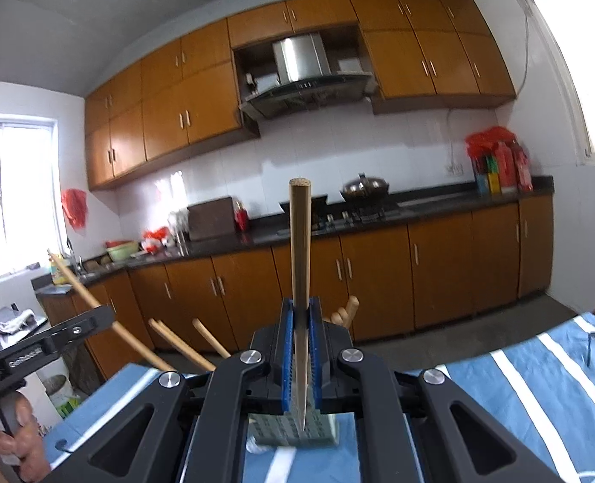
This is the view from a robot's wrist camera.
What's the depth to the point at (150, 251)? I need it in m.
I'd say 1.965 m.
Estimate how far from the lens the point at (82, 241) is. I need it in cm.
Roughly 170.4 cm from the viewpoint.
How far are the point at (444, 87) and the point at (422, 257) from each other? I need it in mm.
Close to 1118 mm.
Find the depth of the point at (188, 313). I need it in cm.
Around 162.2 cm.
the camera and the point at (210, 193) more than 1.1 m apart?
Yes.
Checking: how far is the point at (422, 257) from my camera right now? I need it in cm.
133.9 cm, roughly.
